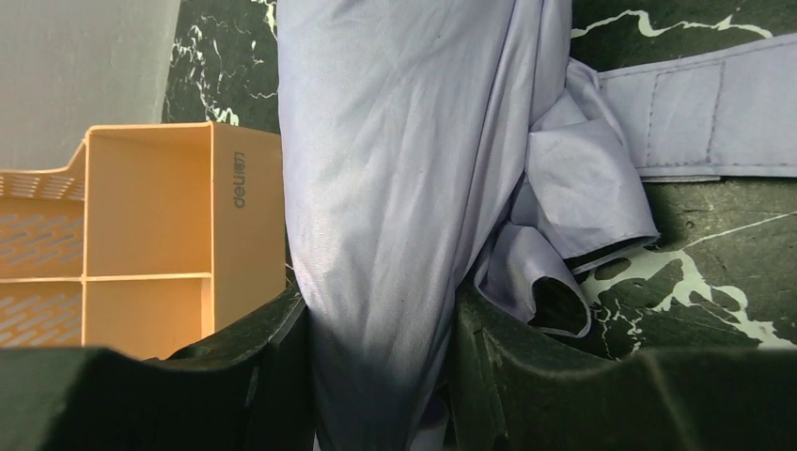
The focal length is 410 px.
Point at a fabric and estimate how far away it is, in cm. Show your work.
Pixel: (704, 108)
Edges: (697, 55), (721, 175)
Size in the image = sqrt((721 - 697)^2 + (175 - 55)^2) = 122 px
True size: about 3.1 cm
Depth = focal length * true size / size in the image = 410 * 3.1 / 122 = 10.4 cm
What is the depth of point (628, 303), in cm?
10.9
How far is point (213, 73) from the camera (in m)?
0.329
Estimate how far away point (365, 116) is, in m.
0.102
